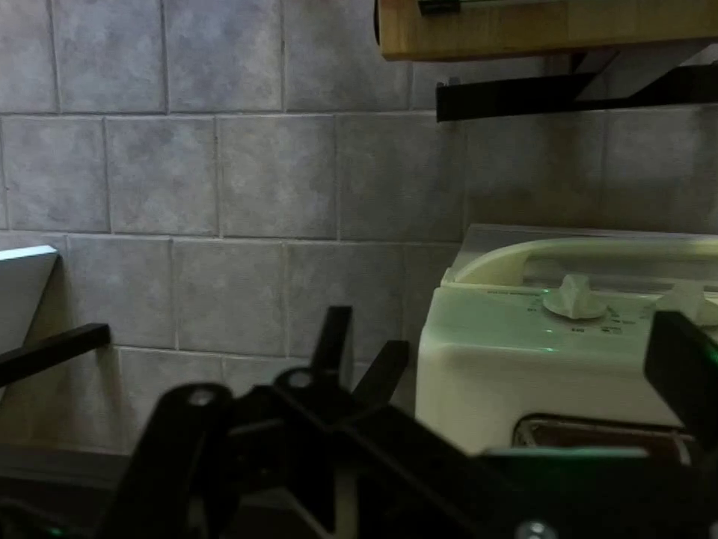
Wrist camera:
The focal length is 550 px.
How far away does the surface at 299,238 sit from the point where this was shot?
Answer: The depth is 0.809 m.
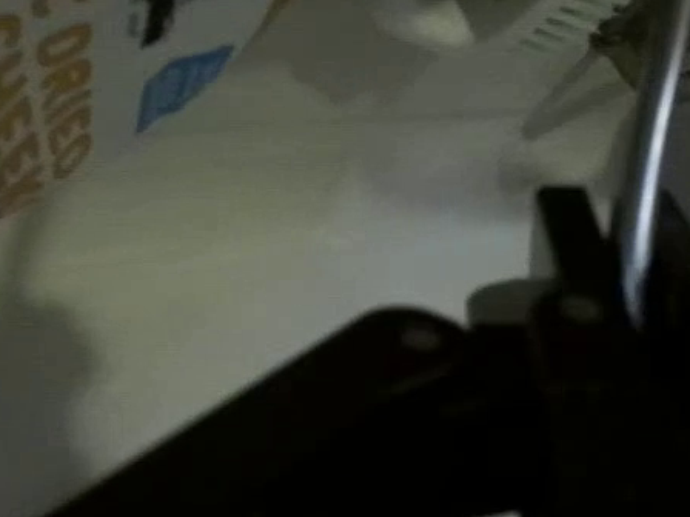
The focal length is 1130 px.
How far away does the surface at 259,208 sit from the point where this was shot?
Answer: The depth is 0.348 m.
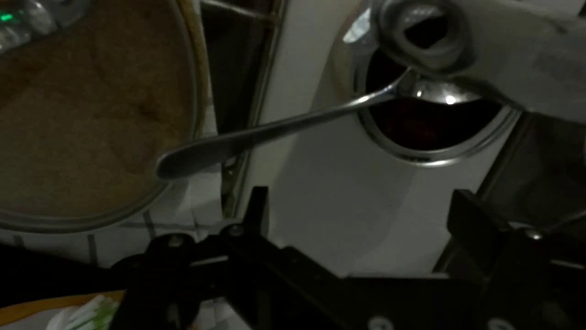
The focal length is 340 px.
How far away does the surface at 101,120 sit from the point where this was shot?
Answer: The depth is 0.164 m.
